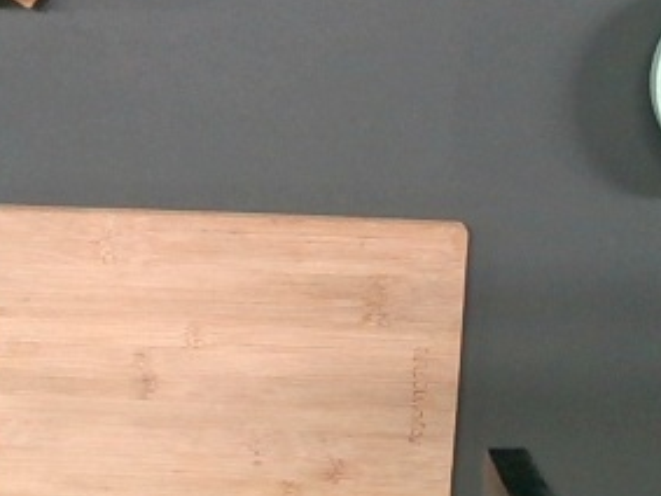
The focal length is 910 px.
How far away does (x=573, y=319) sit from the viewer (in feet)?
2.086

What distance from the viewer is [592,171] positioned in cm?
61.2

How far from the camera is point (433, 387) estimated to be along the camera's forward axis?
0.630 m

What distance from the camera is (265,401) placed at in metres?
0.629

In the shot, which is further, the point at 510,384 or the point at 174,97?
the point at 510,384

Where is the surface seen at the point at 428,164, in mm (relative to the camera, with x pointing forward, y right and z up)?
(607, 65, 56)

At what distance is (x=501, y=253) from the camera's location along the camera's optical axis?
0.623m

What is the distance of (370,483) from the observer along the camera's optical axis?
2.119ft

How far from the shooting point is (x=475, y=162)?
60.7cm

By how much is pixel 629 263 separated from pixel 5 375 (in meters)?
0.433

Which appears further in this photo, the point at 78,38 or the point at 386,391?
the point at 386,391

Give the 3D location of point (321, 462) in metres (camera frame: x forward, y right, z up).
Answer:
(0.641, -0.007, -0.146)

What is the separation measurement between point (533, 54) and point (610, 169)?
3.68 inches

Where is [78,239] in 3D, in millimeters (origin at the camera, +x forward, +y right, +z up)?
(599, -169, 6)

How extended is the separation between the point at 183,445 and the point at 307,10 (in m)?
0.308

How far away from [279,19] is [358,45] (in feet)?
0.179

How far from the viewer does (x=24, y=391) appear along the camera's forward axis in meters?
0.623

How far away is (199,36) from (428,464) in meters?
0.331

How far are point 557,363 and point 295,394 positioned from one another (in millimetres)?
182

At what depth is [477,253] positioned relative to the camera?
2.042ft
